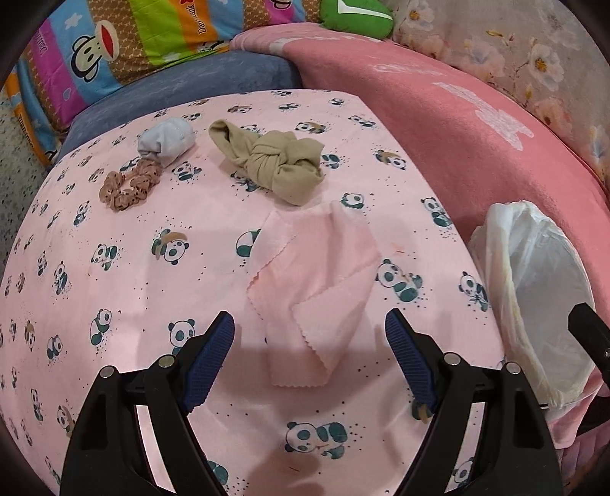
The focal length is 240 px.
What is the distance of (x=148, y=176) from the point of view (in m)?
0.18

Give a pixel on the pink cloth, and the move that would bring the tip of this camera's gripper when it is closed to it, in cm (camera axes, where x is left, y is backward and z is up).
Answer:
[317,275], offset (-0.4, -2.1, 1.9)

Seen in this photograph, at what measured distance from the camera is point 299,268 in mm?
154

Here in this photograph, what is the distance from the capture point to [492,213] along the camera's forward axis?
0.18 meters

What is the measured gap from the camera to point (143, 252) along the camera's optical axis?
0.15 meters

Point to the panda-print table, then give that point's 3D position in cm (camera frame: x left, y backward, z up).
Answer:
(114, 305), at (14.6, -12.7, -4.2)

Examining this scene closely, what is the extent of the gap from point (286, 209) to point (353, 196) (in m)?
0.06

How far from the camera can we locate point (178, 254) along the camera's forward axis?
0.15 meters

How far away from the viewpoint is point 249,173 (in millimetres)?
176

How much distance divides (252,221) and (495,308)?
0.687 feet

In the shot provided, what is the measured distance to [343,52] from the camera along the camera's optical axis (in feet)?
1.29

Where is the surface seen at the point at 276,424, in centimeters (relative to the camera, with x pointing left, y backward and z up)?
(1.9, -10.2, -9.5)

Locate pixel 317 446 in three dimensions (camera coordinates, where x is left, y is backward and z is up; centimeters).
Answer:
(-0.4, -9.6, -10.8)

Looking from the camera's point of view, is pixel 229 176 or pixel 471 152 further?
pixel 471 152

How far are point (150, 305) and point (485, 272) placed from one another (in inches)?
10.63

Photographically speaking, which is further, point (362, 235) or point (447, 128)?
point (447, 128)

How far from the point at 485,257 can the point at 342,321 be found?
0.15 m

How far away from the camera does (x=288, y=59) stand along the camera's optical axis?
1.648ft

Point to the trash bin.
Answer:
(534, 305)

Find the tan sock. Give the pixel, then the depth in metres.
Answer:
(275,164), 0.166 metres

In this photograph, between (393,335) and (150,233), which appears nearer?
(393,335)
